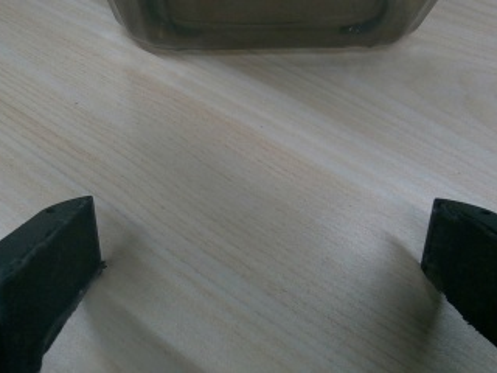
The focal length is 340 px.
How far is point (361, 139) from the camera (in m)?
0.12
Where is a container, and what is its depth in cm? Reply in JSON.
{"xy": [168, 24], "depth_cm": 13.3}
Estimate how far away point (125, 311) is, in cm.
9.2
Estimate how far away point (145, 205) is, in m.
0.11
